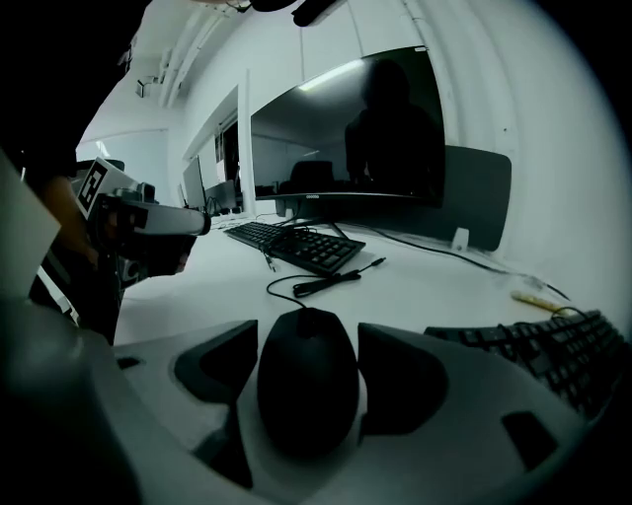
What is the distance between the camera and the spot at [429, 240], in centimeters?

The camera is 35.3 centimeters from the spot at [429, 240].

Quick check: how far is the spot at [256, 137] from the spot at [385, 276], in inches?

That's roughly 25.0 inches.

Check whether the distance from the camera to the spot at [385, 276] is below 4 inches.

no

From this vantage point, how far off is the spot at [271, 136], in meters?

Maybe 0.433 meters.

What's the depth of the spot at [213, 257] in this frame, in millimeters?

310 millimeters, roughly.

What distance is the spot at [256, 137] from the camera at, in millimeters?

About 476 millimeters.

